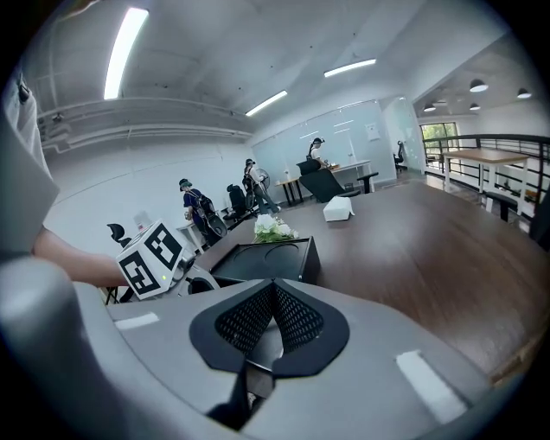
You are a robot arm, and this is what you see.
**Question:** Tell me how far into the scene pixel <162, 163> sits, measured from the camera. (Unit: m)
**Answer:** about 2.231 m

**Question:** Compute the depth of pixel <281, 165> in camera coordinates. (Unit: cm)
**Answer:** about 411.0 cm

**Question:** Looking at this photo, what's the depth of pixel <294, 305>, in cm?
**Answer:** about 8.0 cm

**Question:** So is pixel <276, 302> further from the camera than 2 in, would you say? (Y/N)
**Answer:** Y

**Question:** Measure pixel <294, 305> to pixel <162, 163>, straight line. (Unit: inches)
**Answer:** about 140.1 in

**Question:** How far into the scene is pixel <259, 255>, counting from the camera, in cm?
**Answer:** about 32.8 cm

